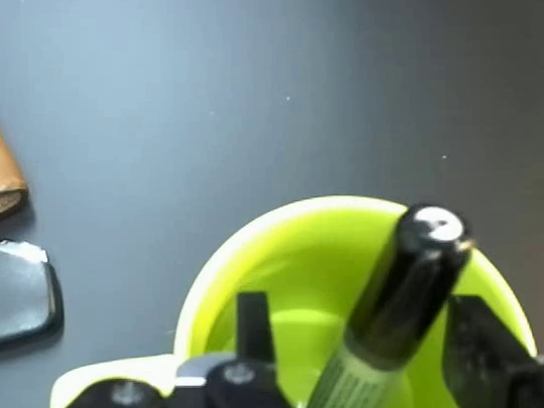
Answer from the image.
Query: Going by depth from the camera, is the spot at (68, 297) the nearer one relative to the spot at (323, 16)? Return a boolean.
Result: true
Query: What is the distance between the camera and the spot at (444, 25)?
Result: 13.2 inches
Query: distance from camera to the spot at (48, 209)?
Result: 11.2 inches
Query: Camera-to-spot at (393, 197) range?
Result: 11.8 inches
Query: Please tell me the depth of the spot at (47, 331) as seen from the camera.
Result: 10.1 inches
